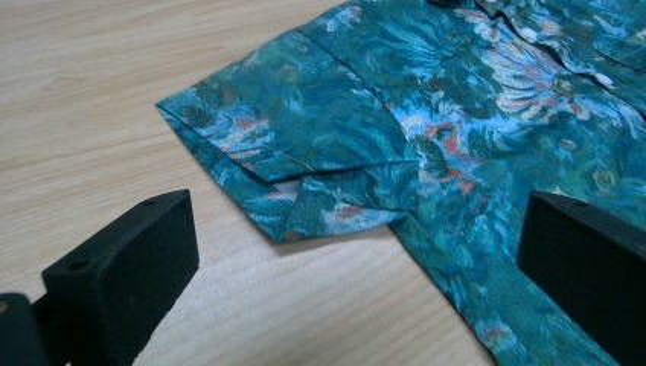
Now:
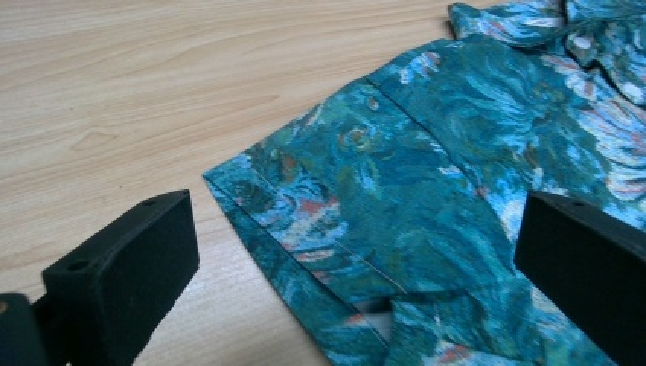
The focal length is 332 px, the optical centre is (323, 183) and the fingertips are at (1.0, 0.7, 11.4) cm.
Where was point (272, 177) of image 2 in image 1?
[213, 102]
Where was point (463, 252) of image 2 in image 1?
[364, 145]
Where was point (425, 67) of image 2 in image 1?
[349, 18]
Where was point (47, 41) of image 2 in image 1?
[17, 10]
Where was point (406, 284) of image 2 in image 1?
[313, 164]
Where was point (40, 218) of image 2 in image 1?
[18, 138]
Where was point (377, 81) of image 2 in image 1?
[306, 30]
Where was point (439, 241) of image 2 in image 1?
[346, 139]
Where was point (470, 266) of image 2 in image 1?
[367, 152]
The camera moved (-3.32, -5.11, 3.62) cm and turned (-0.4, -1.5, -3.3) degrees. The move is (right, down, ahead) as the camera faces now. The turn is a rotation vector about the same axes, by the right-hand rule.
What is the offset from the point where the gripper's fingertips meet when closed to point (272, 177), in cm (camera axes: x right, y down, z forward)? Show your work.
Match in image 1: (213, 102)
Lens distortion: small
With the camera's turn undone = (213, 102) rotated by (0.4, 1.5, 3.3) degrees = (227, 94)
Shift in y = 94 - 177 = -83 px
Pixels from centre = 94 - 183 = -89 px
Depth = (focal length * move down - pixels from centre * move ahead) / shift = (332 * (-5.11) - (-89) * 3.62) / (-83) = (-1696.52 - (-322.18)) / (-83) = -1374.34 / (-83) = 16.6 cm
Right of the camera = (x - centre x) * depth / focal length = (272 - 323) * 16.6 / 332 = -2.6 cm
Down from the camera = (y - centre y) * depth / focal length = (177 - 183) * 16.6 / 332 = -0.3 cm
Offset = (right, down, depth) - fingertips = (-2.6, -0.3, 16.6) - (1.0, 0.7, 11.4) = (-3.6, -1.0, 5.2) cm
Between the fingers? no
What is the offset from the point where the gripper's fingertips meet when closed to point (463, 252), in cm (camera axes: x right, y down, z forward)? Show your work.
Match in image 1: (364, 145)
Lens distortion: small
With the camera's turn undone = (364, 145) rotated by (0.4, 1.5, 3.3) degrees = (375, 145)
Shift in y = 145 - 252 = -107 px
Pixels from centre = 145 - 183 = -38 px
Depth = (focal length * move down - pixels from centre * move ahead) / shift = (332 * (-5.11) - (-38) * 3.62) / (-107) = (-1696.52 - (-137.56)) / (-107) = -1558.96 / (-107) = 14.6 cm
Right of the camera = (x - centre x) * depth / focal length = (463 - 323) * 14.6 / 332 = 6.2 cm
Down from the camera = (y - centre y) * depth / focal length = (252 - 183) * 14.6 / 332 = 3.0 cm
Offset = (right, down, depth) - fingertips = (6.2, 3.0, 14.6) - (1.0, 0.7, 11.4) = (5.2, 2.3, 3.2) cm
Between the fingers? no
